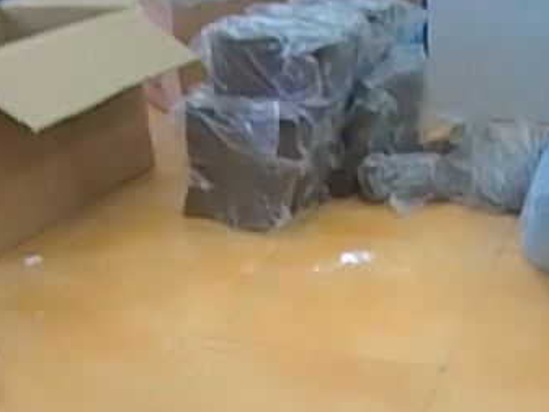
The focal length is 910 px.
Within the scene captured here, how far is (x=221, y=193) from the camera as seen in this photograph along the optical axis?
1.783 m

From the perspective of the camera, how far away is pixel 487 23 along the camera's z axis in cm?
221.3

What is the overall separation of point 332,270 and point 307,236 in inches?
6.38

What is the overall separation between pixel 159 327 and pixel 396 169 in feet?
2.024

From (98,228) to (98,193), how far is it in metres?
0.155

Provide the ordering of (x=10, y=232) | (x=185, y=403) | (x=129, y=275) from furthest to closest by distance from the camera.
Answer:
(x=10, y=232)
(x=129, y=275)
(x=185, y=403)

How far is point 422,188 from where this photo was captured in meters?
1.805

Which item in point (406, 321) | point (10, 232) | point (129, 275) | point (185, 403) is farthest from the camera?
point (10, 232)

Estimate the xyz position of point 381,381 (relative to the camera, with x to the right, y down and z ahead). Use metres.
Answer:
(0.147, 0.242, 1.247)

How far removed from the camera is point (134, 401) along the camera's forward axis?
124.2 centimetres

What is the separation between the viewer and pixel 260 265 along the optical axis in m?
1.604

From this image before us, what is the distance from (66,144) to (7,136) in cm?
16.5

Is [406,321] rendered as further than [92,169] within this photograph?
No

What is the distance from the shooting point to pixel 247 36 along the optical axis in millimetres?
1749

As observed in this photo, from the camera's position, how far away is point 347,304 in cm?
145.6

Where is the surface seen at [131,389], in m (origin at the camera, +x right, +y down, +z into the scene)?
(-0.193, 0.250, 1.266)

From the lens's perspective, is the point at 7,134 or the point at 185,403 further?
the point at 7,134

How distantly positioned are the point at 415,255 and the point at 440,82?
84.7 cm

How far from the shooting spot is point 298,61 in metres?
1.679

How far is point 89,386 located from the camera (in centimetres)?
127.1

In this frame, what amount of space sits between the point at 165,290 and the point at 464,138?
2.264 feet

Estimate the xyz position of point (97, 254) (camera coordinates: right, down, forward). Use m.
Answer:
(-0.321, 0.089, 1.716)

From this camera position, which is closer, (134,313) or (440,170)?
(134,313)
